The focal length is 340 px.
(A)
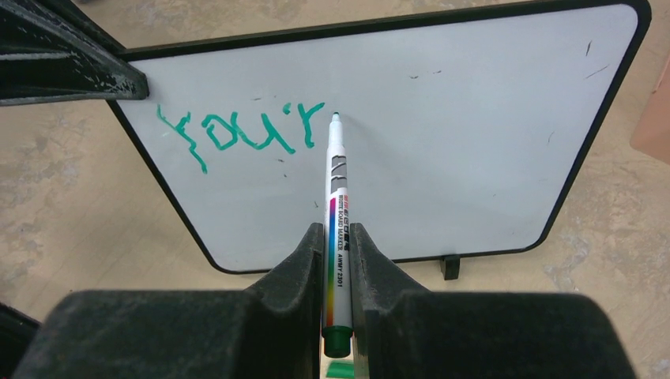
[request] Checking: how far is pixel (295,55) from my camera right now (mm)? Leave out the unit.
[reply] 184
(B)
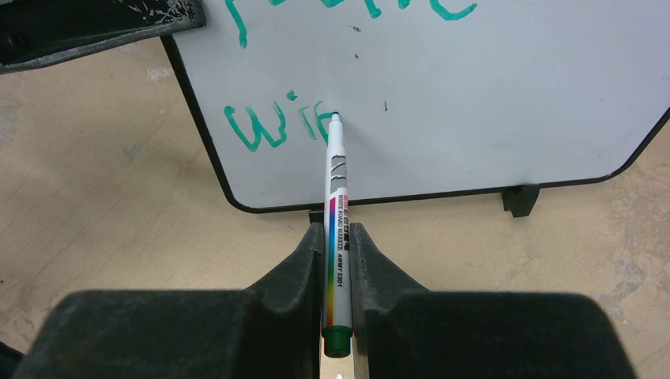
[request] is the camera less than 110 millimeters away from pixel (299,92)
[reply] No
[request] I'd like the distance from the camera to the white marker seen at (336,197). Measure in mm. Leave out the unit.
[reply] 152
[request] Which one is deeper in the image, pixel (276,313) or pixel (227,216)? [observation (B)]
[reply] pixel (227,216)
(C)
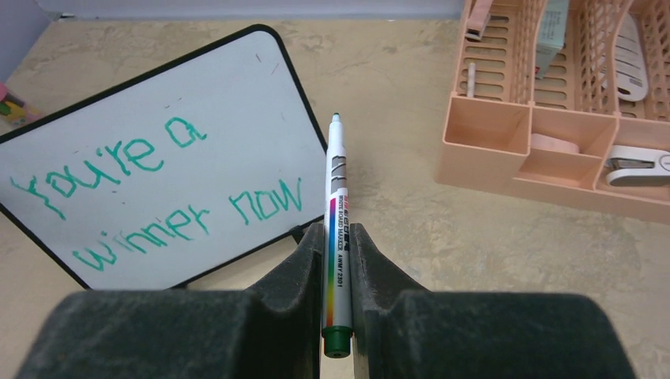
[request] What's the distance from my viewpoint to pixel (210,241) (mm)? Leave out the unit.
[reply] 372
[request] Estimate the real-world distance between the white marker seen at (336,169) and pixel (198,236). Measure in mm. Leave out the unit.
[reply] 260
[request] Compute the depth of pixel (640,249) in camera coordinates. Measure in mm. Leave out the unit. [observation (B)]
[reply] 285
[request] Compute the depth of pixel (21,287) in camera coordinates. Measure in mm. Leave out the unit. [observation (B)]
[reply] 273
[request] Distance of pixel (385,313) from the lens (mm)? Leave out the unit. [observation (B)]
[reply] 43
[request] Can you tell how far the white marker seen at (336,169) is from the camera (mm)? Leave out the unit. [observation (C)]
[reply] 162
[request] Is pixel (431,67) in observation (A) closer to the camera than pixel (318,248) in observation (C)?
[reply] No
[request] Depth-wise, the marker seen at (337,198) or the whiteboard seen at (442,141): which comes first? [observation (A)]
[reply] marker
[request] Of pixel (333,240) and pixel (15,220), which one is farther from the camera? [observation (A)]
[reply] pixel (15,220)
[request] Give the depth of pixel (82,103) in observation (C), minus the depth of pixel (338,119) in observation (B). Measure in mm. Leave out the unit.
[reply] 95
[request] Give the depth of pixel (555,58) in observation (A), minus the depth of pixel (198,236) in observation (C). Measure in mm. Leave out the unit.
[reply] -180
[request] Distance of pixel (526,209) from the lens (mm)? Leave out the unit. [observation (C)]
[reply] 397
